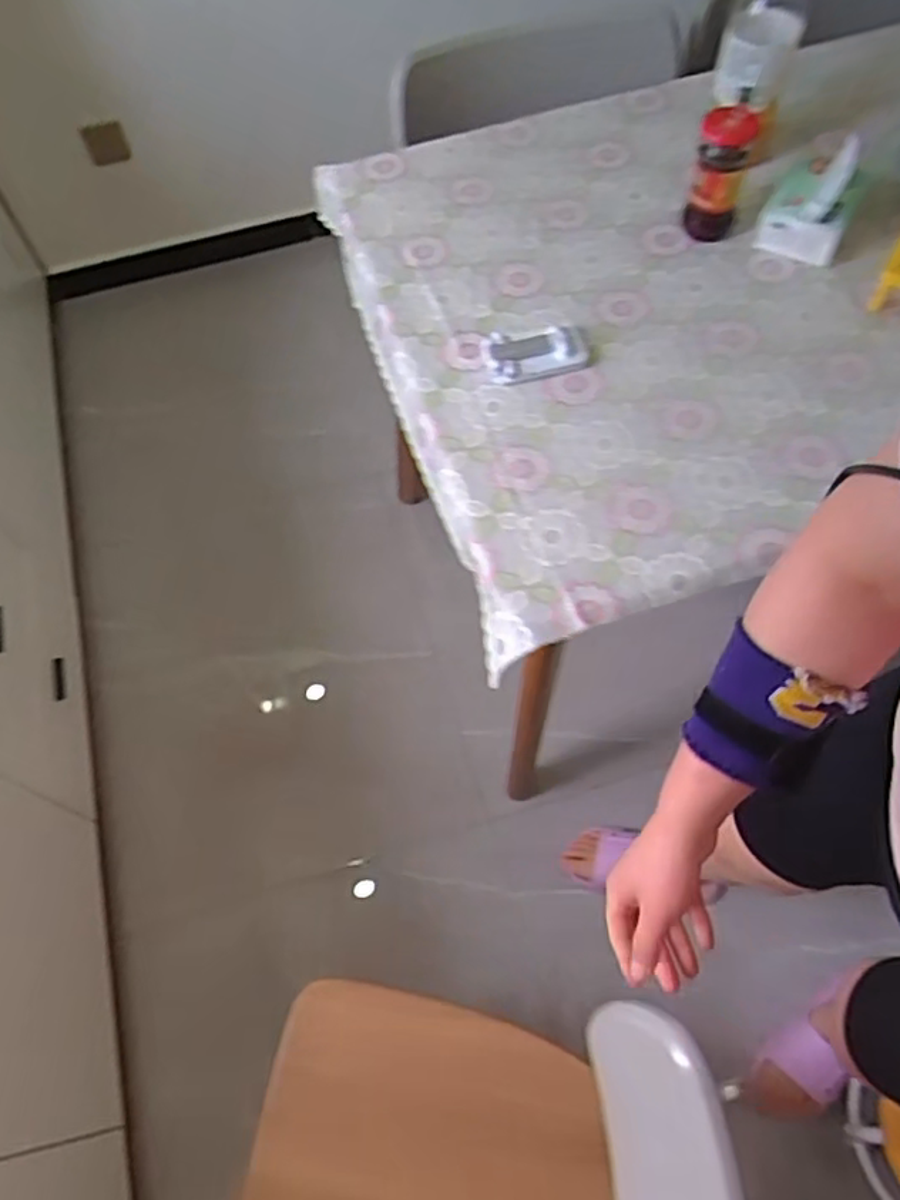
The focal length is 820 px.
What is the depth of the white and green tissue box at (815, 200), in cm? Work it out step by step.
Endpoints: (853, 133), (798, 263)
Actual span ≈ 16.5 cm
Apparent span = sqrt((853 - 798)^2 + (263 - 133)^2) = 141 px
Distance from the camera = focal length * actual span / apparent span = 820 * 16.5 / 141 = 96.0 cm
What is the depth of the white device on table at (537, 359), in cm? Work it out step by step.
Endpoints: (484, 361), (590, 348)
Actual span ≈ 12.1 cm
Apparent span = sqrt((590 - 484)^2 + (361 - 348)^2) = 107 px
Distance from the camera = focal length * actual span / apparent span = 820 * 12.1 / 107 = 92.7 cm
